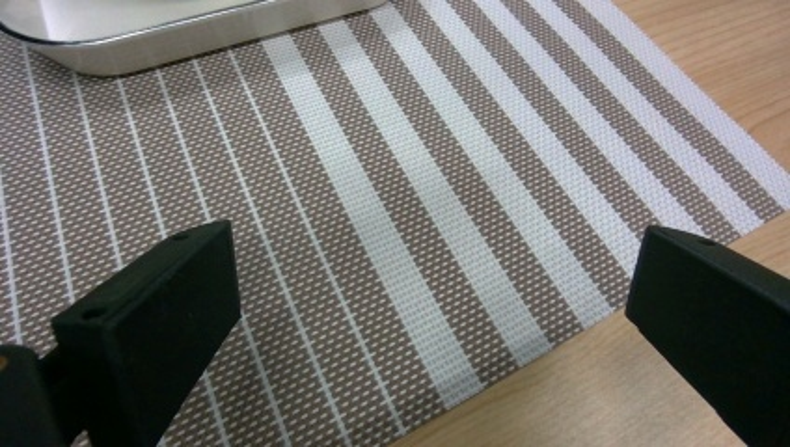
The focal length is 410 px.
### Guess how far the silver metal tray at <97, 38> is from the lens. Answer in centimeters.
12.0

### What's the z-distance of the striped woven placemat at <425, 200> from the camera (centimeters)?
12.8

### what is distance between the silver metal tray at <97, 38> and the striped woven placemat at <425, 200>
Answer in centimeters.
11.0

